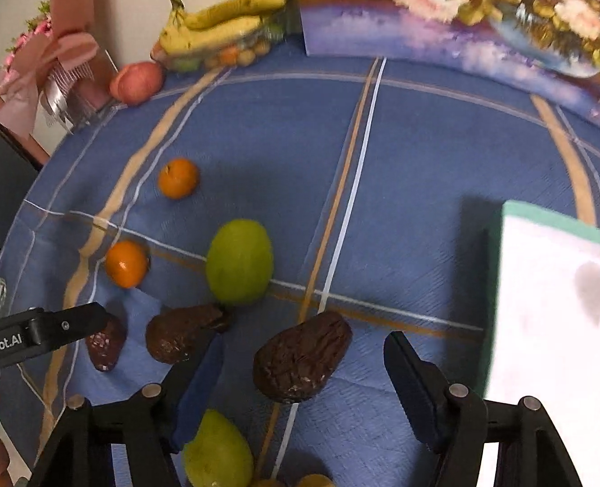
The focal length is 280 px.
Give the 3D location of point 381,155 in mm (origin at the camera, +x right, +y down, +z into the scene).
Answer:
(61, -67, 195)

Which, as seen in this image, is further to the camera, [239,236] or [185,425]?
[239,236]

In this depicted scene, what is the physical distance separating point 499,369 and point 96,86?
2.102 ft

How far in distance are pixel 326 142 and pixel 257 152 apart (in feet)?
0.187

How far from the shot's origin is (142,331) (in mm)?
170

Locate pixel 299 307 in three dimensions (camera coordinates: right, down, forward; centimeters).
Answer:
(0.0, 3.7, 15.8)

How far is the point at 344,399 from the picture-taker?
12.9 centimetres

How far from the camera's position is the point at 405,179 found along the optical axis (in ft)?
0.596

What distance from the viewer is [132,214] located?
22.5cm

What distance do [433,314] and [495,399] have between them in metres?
0.066

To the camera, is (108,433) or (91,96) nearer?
(108,433)

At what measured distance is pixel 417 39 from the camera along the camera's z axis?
0.234 meters

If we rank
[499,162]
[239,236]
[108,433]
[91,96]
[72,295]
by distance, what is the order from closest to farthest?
[108,433] → [239,236] → [499,162] → [72,295] → [91,96]

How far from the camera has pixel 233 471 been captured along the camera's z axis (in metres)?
0.097

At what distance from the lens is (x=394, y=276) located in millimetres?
155

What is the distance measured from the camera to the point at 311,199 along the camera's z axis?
0.621ft

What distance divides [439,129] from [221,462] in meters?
0.274

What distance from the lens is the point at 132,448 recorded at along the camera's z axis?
0.042 meters

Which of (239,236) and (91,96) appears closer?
(239,236)

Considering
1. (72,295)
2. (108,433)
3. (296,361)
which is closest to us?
(108,433)

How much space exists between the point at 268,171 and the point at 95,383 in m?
0.226

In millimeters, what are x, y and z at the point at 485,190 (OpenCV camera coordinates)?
(135, -41, 165)

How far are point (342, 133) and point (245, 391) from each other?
0.663 ft
